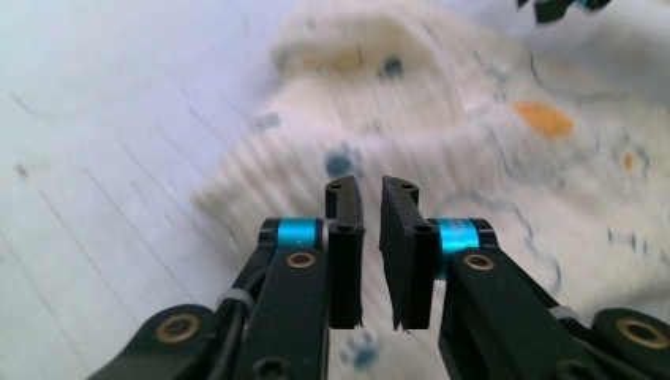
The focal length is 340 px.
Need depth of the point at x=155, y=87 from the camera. 19.7 centimeters.
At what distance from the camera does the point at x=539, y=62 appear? 25.4 centimeters.
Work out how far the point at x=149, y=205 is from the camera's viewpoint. 15.7 centimeters.
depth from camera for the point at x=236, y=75 21.0 centimeters.
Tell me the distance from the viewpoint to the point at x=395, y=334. 13.8 centimeters.
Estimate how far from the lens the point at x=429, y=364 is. 13.4 centimeters.
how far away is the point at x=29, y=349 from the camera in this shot 12.2 centimeters.
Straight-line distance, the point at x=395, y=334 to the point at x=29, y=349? 13.5 centimeters.
